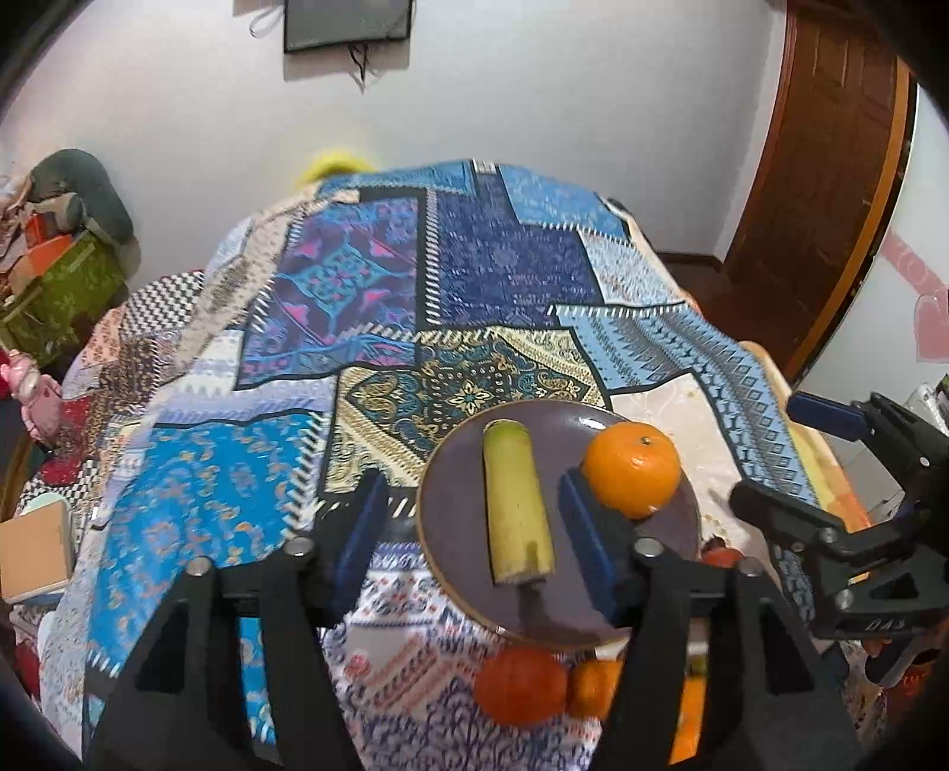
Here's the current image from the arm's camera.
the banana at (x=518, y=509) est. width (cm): 3.3
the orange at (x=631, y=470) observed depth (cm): 20.7
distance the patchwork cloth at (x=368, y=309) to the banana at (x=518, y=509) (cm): 25.7
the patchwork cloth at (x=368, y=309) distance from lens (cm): 36.0
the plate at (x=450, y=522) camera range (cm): 21.1
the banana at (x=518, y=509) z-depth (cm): 19.8
